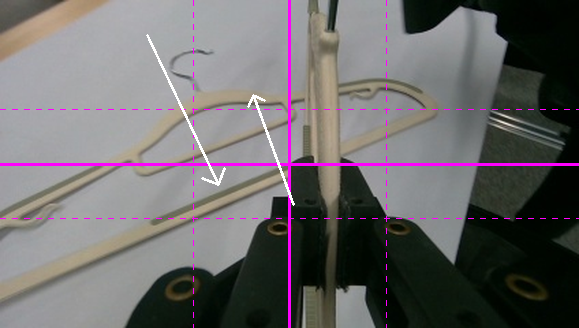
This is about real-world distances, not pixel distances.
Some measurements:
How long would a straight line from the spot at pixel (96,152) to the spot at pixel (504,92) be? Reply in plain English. A straight line from the spot at pixel (96,152) to the spot at pixel (504,92) would be 142.2 cm long.
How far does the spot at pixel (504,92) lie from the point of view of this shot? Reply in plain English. The distance between the lens and the spot at pixel (504,92) is 118.9 cm.
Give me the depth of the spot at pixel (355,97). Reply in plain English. The distance from the camera to the spot at pixel (355,97) is 30.6 cm.
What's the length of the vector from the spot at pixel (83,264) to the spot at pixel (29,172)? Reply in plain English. Measured point to point, the spot at pixel (83,264) and the spot at pixel (29,172) are 11.0 cm apart.
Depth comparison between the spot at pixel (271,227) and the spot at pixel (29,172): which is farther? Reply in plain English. Between the spot at pixel (271,227) and the spot at pixel (29,172), the one lying at greater depth is the spot at pixel (29,172).
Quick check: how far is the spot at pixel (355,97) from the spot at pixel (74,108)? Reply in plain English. The 3D distance between the spot at pixel (355,97) and the spot at pixel (74,108) comes to 28.5 cm.
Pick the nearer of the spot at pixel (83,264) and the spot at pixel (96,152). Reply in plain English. For the spot at pixel (83,264) versus the spot at pixel (96,152), closer to the camera is the spot at pixel (83,264).
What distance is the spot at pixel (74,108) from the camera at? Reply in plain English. The camera is separated from the spot at pixel (74,108) by 29.5 cm.
